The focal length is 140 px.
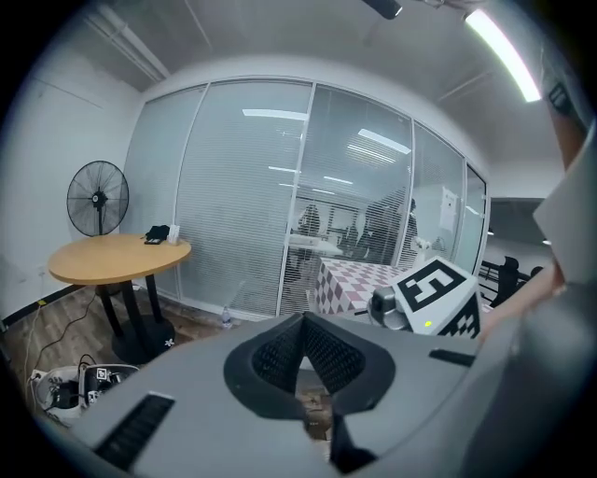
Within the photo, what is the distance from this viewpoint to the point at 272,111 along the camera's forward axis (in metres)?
0.95

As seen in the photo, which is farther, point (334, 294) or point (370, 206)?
point (370, 206)

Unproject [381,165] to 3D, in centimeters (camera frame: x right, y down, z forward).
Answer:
(72.1, -67.4, 106.5)

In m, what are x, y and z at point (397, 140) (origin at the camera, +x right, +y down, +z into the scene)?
(0.930, -0.970, 1.023)

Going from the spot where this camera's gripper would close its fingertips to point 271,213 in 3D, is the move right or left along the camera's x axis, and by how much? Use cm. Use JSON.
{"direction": "left", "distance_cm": 23.7}

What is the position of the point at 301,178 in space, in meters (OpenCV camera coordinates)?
(0.008, -0.498, 1.063)

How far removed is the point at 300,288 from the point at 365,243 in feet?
2.28

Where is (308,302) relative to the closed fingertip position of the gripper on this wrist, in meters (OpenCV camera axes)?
(0.061, 0.503, 1.124)

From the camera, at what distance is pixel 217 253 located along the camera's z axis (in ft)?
3.68

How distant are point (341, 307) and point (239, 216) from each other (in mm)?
984

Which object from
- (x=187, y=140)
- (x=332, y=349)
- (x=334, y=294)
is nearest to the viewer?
(x=332, y=349)

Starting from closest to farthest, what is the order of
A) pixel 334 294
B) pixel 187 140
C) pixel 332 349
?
pixel 332 349, pixel 334 294, pixel 187 140

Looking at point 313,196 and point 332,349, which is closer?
point 332,349

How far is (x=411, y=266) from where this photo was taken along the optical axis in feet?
4.04

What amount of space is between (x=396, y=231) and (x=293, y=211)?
3.202 ft

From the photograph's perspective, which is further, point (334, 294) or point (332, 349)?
point (334, 294)

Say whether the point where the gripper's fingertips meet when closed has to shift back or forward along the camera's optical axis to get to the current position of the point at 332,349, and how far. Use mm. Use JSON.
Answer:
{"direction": "back", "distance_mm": 40}

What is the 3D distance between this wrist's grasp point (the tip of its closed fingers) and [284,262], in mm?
1065

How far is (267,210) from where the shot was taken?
1.09 meters

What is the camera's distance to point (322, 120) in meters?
0.98

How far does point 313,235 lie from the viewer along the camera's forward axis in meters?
1.15

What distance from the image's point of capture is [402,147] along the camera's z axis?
3.399 ft

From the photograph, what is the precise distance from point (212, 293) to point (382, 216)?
68.53 inches

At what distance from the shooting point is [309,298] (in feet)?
4.05

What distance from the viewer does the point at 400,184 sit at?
1.10 m

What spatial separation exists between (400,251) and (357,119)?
4.261 feet

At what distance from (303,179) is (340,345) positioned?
1138mm
